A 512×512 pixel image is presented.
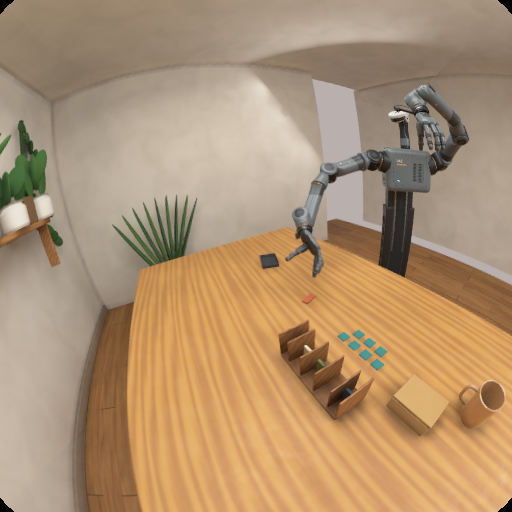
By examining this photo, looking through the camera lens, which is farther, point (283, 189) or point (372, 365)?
point (283, 189)

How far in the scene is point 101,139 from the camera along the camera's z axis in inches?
62.95

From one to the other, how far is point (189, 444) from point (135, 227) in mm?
2250

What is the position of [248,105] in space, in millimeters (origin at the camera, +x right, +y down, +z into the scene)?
(-91, -1825, 2129)

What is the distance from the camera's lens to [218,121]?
2073 millimetres

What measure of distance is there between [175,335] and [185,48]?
243.9 cm

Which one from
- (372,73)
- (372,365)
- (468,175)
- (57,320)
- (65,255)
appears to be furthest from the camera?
(372,73)

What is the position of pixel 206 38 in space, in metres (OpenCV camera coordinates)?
(-0.463, -2.033, 1.196)

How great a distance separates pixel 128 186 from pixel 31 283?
1.41 m

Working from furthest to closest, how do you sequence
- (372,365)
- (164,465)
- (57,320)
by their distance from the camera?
(57,320) > (372,365) > (164,465)

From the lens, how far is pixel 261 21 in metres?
1.02

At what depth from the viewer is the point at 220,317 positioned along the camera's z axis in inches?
31.14

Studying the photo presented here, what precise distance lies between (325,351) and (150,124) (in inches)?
97.59

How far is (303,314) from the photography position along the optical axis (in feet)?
2.44

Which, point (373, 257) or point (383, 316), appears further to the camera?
point (373, 257)

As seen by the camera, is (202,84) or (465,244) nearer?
(202,84)

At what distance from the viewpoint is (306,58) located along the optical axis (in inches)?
69.96

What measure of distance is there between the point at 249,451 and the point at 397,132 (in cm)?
409.6

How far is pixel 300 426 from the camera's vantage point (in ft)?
1.22

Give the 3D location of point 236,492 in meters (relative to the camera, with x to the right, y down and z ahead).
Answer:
(-0.039, 0.475, 0.233)

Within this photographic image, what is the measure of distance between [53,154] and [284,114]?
2.86 meters

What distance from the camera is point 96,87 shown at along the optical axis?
131.9 centimetres

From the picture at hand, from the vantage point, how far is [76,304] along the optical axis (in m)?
1.53
